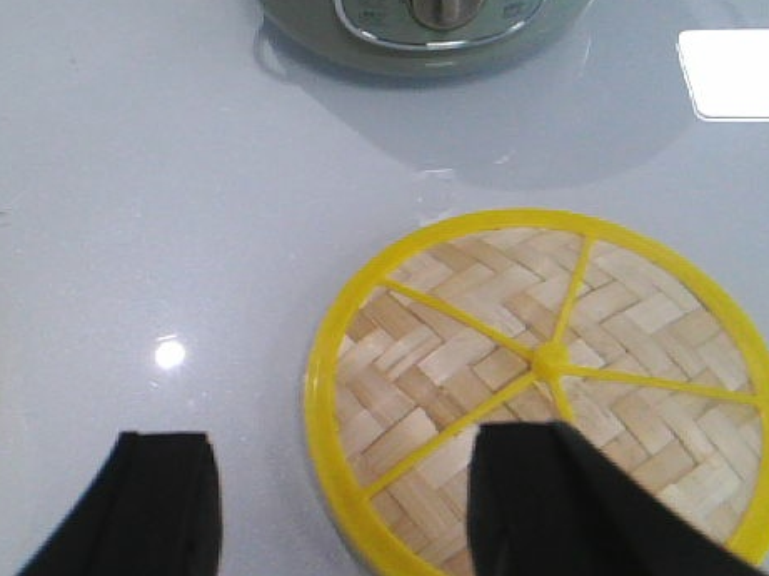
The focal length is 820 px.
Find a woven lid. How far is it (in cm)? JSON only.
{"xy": [496, 316], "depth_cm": 39.0}
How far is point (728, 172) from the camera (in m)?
0.480
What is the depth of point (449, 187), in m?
0.483
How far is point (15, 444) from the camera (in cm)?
40.0
